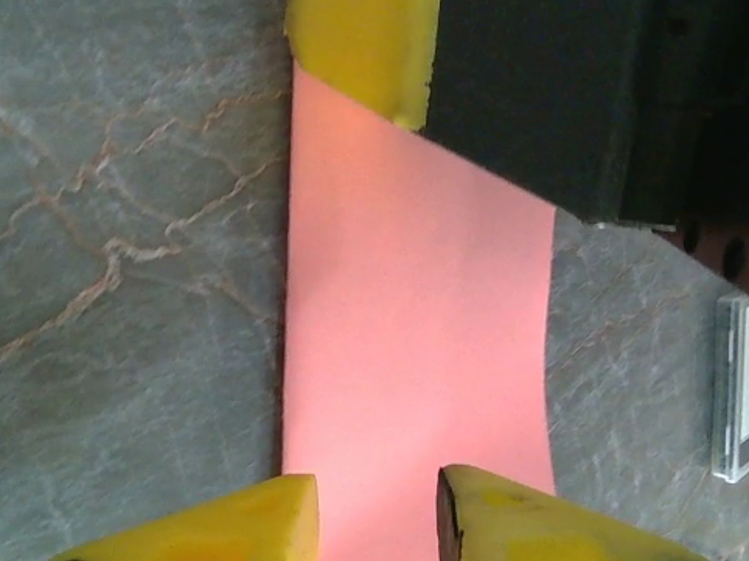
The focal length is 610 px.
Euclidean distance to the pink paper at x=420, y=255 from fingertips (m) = 0.08
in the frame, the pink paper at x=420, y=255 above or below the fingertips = above
